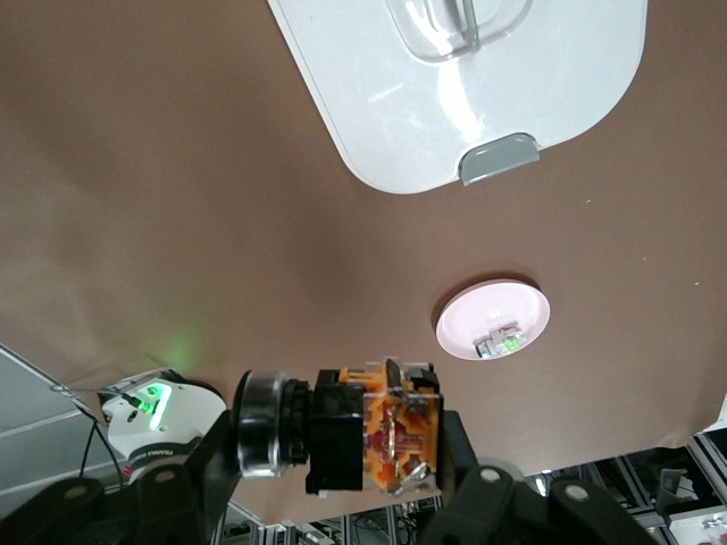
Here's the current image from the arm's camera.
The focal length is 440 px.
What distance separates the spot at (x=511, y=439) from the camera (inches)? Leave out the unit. 40.2
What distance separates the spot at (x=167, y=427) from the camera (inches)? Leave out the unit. 28.3
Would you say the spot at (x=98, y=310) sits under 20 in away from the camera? no
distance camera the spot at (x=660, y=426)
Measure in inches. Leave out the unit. 40.9
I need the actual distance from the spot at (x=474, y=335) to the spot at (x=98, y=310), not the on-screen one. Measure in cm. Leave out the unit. 58.8
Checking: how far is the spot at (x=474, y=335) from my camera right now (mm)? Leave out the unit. 739
